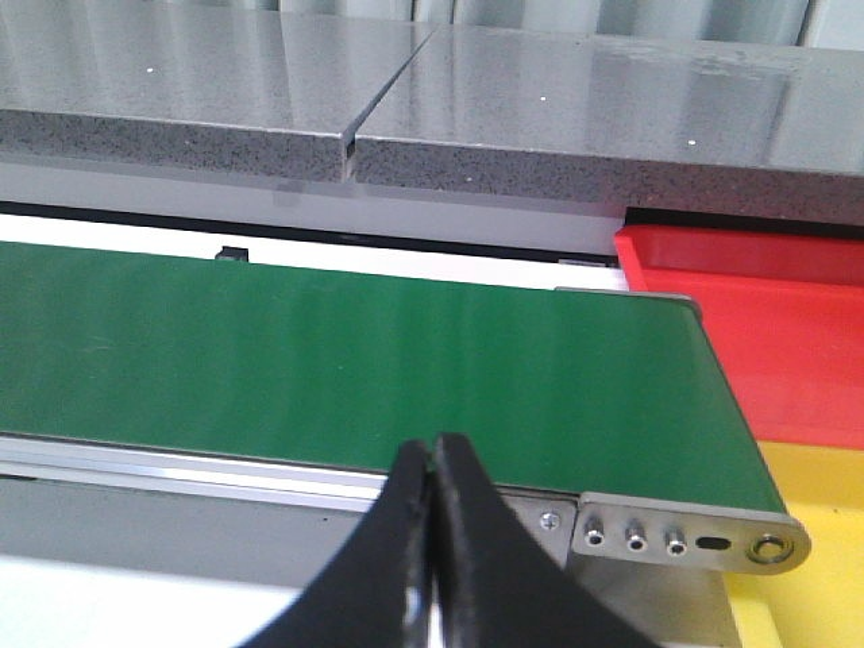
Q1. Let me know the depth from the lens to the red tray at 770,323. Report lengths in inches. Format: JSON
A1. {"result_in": 18.9}

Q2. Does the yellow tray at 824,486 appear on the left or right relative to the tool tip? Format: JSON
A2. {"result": "right"}

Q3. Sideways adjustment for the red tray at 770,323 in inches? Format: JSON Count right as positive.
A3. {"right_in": 9.4}

